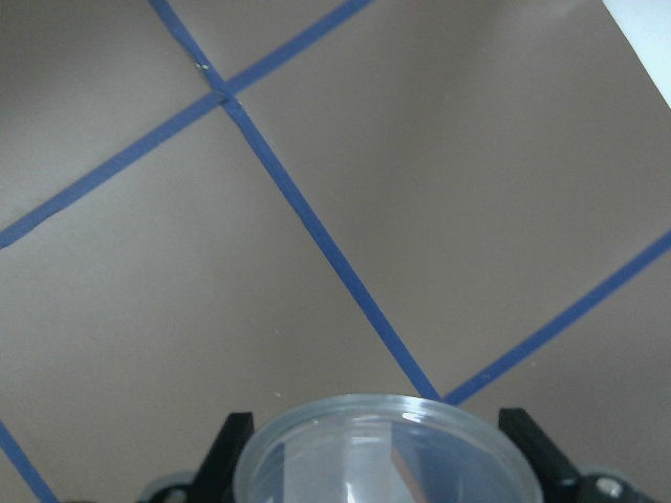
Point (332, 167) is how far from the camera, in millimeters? about 319 millimeters
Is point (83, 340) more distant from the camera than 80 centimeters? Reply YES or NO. NO
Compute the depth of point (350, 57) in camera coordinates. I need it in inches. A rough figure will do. about 13 inches
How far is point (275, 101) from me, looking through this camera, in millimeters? about 316 millimeters
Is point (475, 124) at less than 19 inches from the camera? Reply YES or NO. YES
